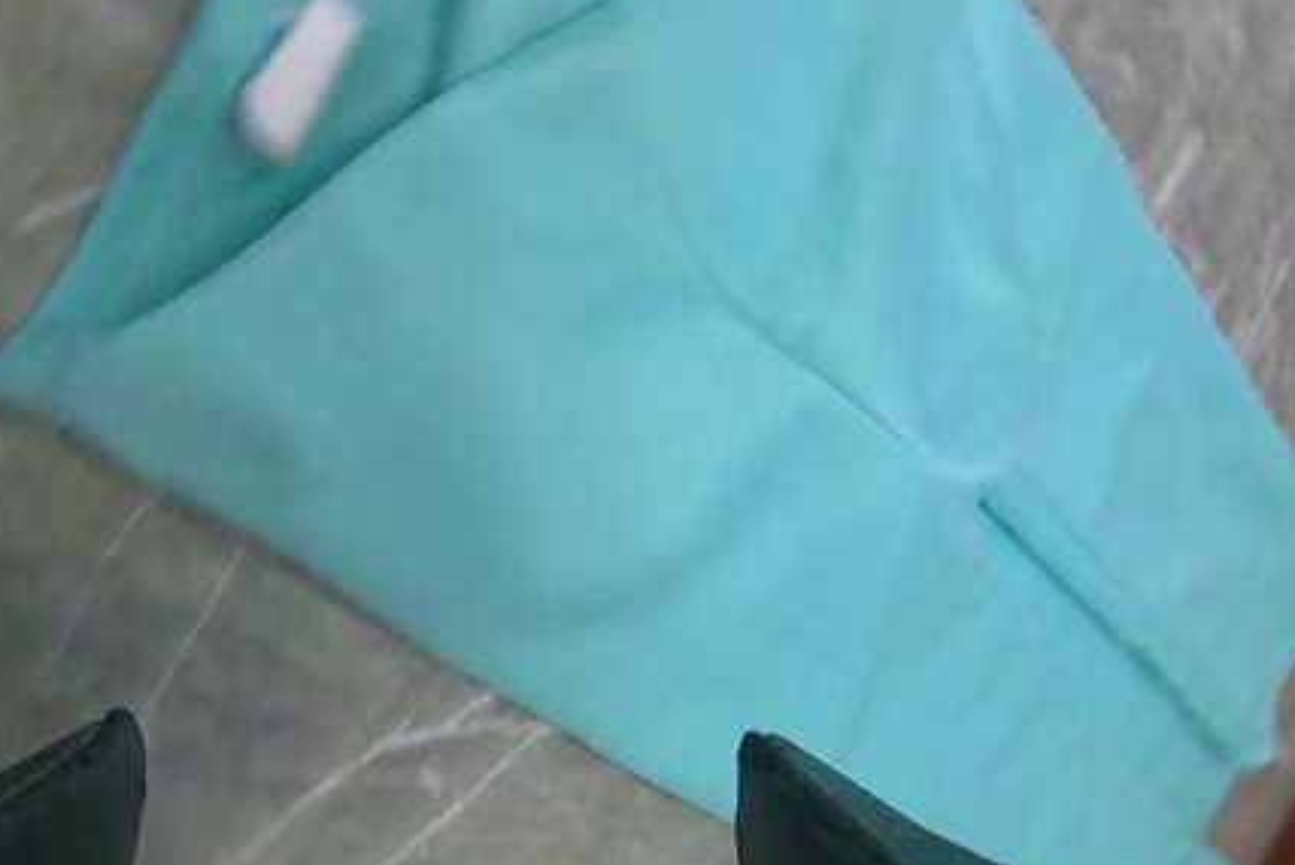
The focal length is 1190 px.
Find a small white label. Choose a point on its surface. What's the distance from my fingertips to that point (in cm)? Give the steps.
Where the fingertips would meet: at (436, 753), depth ≈ 14.9 cm
Small white label: at (301, 68), depth ≈ 20.5 cm
Ahead = object depth − fingertip depth = 20.5 − 14.9 = 5.6 cm
Right of the fingertips ≈ -2.6 cm
Down from the fingertips ≈ -11.2 cm
Distance = √(ahead² + right² + down²) = √(5.6² + (-2.6)² + (-11.2)²) = 12.8 cm
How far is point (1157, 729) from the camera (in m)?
0.503
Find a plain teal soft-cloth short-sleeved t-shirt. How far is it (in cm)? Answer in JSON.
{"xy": [732, 423], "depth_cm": 28.9}
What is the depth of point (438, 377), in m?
0.247
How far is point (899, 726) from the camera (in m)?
0.384
